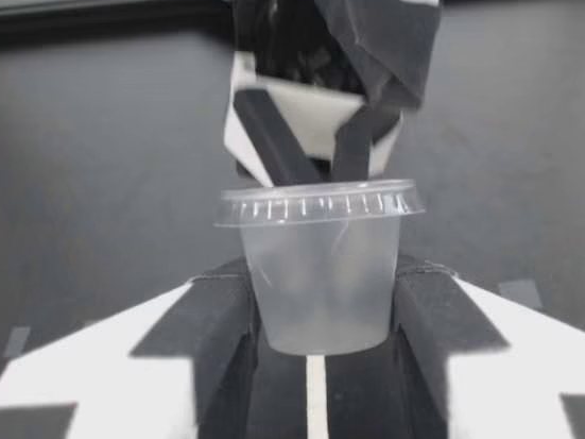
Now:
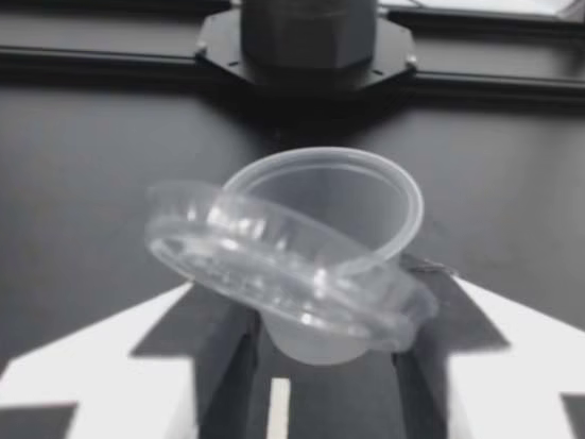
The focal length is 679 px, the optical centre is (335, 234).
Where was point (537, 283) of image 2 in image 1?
[575, 188]
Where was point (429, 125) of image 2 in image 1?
[443, 25]
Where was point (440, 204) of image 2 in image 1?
[462, 114]
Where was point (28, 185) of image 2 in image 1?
[35, 157]
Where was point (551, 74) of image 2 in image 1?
out of view
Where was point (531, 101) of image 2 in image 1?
out of view
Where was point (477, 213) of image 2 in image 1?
[503, 118]
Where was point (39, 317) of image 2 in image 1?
[66, 297]
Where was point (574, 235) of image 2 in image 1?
out of view
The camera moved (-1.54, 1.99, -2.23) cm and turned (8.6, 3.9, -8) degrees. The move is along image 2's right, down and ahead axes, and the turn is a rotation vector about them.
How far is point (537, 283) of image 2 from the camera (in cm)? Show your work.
Same point in image 1: (575, 188)
Lens distortion: small
Without the rotation = (575, 188) rotated by (-8.6, -3.9, 8) degrees = (522, 320)
Disparity in y = 320 - 283 = 37 px
Pixels from centre = 320 - 234 = 86 px
Depth = (focal length * move down - pixels from centre * move ahead) / disparity = (679 * 1.99 - 86 * (-2.23)) / 37 = (1351.21 - (-191.78)) / 37 = 1542.99 / 37 = 41.7 cm
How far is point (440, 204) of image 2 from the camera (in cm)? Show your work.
Same point in image 1: (462, 114)
Lens distortion: small
Without the rotation = (462, 114) rotated by (-8.6, -3.9, 8) degrees = (421, 233)
Disparity in y = 233 - 204 = 29 px
Pixels from centre = 233 - 234 = -1 px
Depth = (focal length * move down - pixels from centre * move ahead) / disparity = (679 * 1.99 - (-1) * (-2.23)) / 29 = (1351.21 - 2.23) / 29 = 1348.98 / 29 = 46.5 cm
